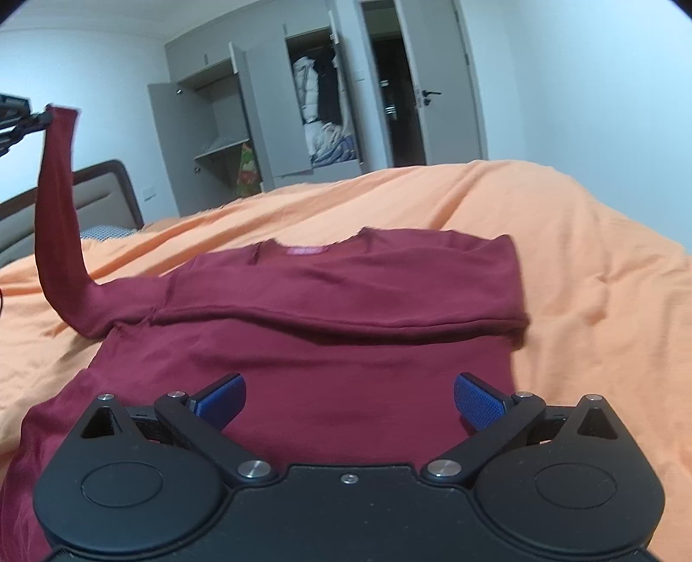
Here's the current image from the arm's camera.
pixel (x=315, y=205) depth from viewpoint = 2 ft
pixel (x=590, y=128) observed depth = 4 ft
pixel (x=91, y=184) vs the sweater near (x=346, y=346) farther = Pixel (x=91, y=184)
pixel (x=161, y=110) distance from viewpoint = 7 ft
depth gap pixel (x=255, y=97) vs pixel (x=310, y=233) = 6 ft
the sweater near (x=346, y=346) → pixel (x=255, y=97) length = 10 ft
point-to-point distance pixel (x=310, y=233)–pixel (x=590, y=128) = 6 ft
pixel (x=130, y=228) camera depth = 6 ft
